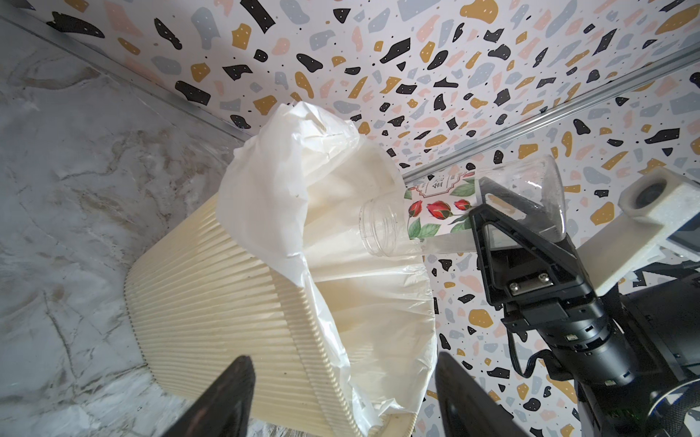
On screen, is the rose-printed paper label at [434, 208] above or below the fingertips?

above

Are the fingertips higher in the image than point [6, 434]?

yes

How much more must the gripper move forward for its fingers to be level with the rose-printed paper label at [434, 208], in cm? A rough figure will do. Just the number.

11

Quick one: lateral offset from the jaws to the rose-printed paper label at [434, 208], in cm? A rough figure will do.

right: 7

